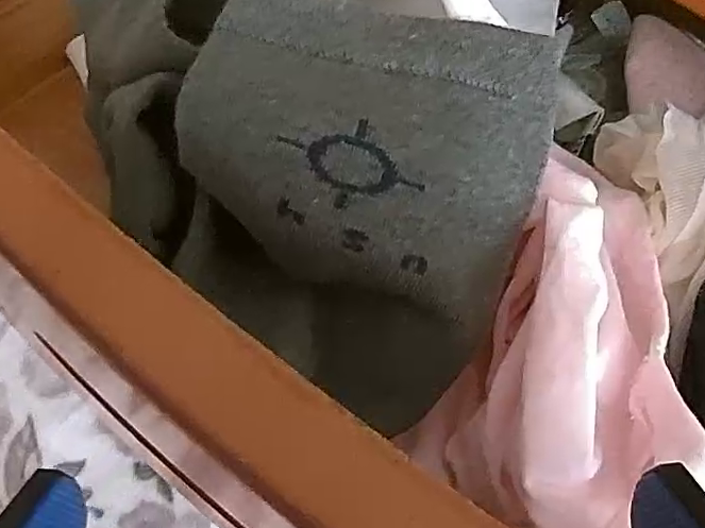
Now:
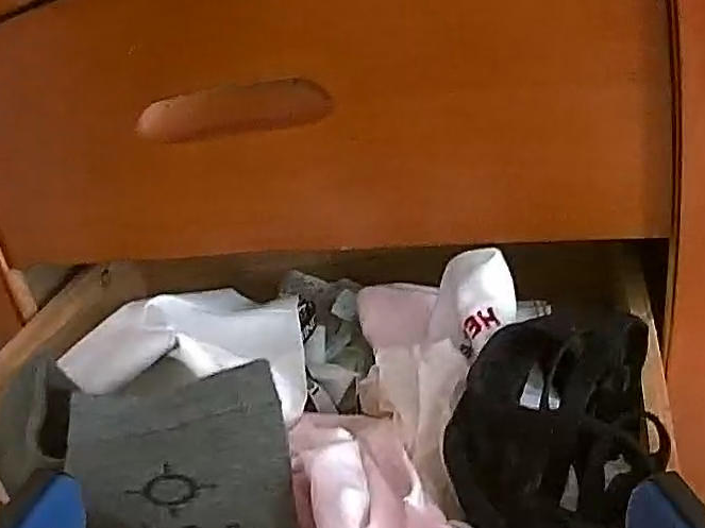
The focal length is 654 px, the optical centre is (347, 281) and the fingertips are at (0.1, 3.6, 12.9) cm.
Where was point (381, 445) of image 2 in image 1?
[623, 234]
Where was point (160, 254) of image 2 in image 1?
out of view
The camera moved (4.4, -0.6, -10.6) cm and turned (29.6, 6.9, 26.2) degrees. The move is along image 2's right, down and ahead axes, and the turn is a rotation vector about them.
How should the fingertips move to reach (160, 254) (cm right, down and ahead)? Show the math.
In image 1: out of view, so can't triangulate
Depth by eye ≈ 33.9 cm
Right of the camera ≈ -10.0 cm
Down from the camera ≈ -1.4 cm
From the fingertips = (right, down, depth) - fingertips = (-10.0, -1.4, 33.9) - (0.1, 3.6, 12.9) = (-10.1, -5.0, 21.0) cm
Would the fingertips close on that exact spot? no
